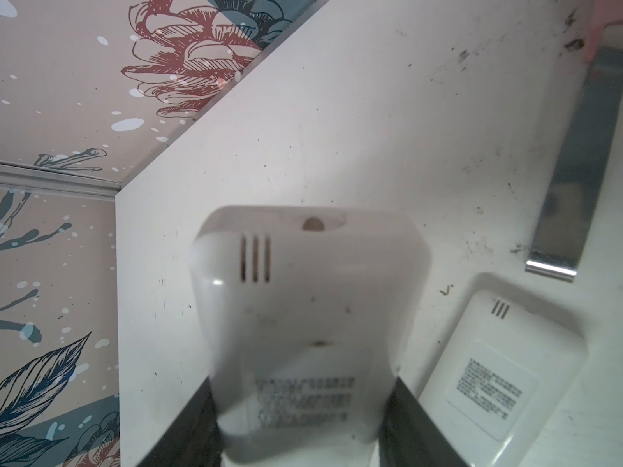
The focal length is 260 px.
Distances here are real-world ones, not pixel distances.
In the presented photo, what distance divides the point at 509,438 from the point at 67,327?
761 millimetres

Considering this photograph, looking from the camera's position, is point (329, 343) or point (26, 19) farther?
point (26, 19)

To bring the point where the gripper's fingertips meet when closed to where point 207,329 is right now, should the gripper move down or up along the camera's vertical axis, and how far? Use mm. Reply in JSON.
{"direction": "up", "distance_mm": 29}

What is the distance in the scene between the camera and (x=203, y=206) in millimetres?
375

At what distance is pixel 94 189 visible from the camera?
0.61m

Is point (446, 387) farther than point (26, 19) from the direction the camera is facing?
No

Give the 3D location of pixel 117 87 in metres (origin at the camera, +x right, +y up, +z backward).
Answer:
(-0.283, 0.199, -0.370)

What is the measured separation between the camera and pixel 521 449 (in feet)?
0.48

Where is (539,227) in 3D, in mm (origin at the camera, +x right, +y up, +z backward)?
(124, 3, -147)

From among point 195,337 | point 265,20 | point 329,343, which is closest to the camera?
point 329,343

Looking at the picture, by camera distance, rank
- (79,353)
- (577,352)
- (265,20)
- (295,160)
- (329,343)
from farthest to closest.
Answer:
(79,353) → (265,20) → (295,160) → (577,352) → (329,343)

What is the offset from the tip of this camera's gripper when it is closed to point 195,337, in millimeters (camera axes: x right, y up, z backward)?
(-164, -92, -281)

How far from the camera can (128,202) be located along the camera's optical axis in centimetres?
56.0

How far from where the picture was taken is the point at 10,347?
488mm

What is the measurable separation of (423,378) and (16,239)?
75.9 centimetres

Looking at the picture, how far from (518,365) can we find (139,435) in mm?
618

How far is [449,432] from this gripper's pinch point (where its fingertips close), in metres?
0.13

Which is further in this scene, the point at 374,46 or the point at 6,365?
the point at 6,365

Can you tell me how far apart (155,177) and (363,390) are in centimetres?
52.6

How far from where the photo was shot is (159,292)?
449 millimetres

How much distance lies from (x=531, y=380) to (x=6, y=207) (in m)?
0.83

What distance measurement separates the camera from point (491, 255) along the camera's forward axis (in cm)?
17.0

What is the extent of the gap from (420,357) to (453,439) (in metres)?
0.04

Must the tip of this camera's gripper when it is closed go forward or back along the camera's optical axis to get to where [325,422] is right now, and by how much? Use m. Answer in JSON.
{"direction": "back", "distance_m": 0.024}

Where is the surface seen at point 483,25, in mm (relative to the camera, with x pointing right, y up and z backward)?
(112, 128, -174)

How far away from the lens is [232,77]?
374mm

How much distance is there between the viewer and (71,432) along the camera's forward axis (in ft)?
1.75
